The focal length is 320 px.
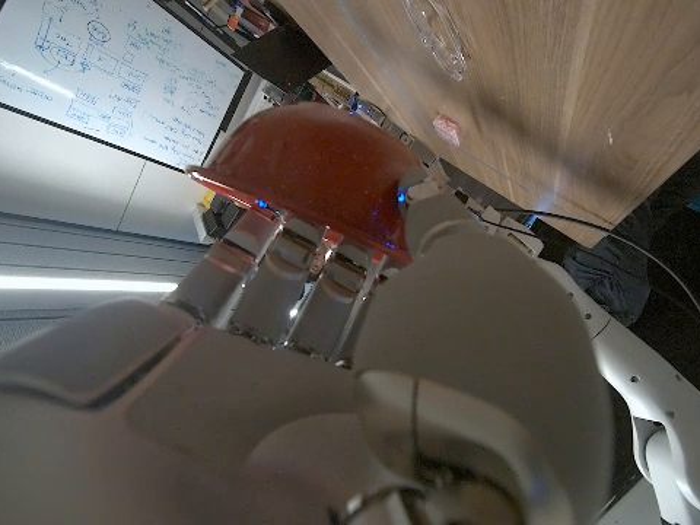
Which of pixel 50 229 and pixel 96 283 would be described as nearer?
pixel 96 283

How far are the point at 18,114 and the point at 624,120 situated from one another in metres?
2.370

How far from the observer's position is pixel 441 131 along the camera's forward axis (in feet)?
2.292

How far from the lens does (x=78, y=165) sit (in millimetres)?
2089

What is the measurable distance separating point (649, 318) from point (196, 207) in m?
3.188

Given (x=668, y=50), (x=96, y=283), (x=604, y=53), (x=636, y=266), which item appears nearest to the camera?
(x=668, y=50)

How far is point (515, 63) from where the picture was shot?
13.17 inches

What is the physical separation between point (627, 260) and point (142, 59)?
2.611 m

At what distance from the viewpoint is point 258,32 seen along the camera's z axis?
123.7cm

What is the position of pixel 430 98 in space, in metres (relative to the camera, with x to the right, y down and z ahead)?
(0.150, -0.279, 0.597)

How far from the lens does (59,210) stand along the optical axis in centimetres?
215.5

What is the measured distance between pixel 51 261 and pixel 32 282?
425 mm

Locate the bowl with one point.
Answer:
(309, 161)

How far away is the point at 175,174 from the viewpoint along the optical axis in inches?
98.73

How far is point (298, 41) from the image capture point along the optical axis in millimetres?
982

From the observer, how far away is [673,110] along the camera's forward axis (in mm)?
251

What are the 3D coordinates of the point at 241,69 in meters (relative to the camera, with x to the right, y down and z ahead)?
(-0.705, -1.166, 2.171)

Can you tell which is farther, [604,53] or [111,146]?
[111,146]
